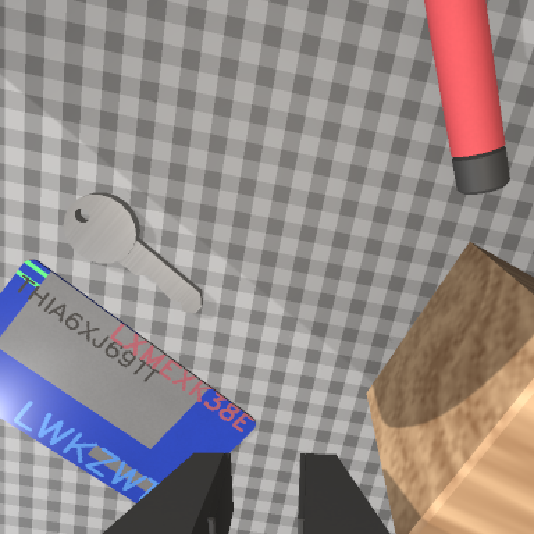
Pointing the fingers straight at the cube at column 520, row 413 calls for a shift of 4.9 cm right and 2.9 cm up.
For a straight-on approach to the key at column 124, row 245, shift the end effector 4.2 cm left and 4.6 cm up.
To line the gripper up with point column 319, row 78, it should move 1.2 cm right and 8.9 cm up.
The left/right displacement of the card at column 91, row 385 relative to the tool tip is 5.9 cm left.
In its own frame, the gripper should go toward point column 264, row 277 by 0.3 cm left and 3.5 cm up.
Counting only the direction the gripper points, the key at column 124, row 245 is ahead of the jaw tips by 3.8 cm.
